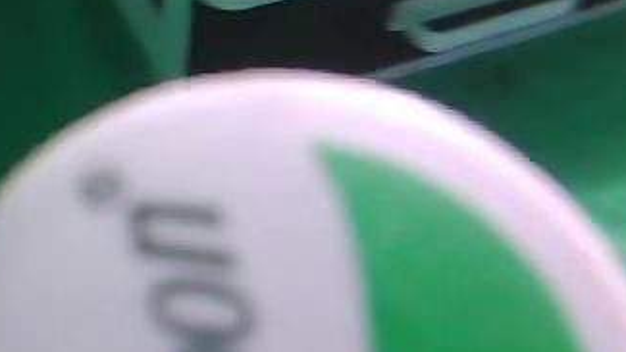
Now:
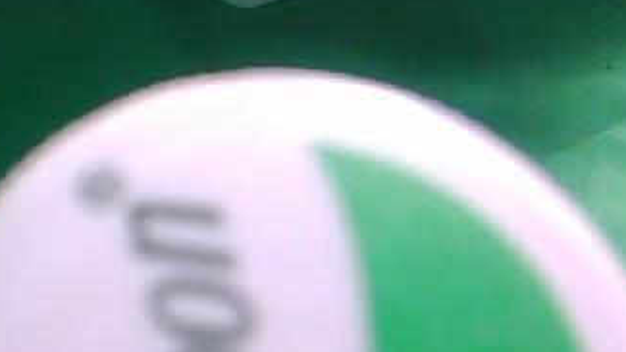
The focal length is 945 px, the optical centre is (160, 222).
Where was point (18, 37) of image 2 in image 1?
out of view
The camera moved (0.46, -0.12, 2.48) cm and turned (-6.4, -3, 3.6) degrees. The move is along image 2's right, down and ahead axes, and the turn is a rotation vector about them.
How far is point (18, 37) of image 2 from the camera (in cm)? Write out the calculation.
Match in image 1: out of view, so can't triangulate
Estimated depth ≈ 51.6 cm
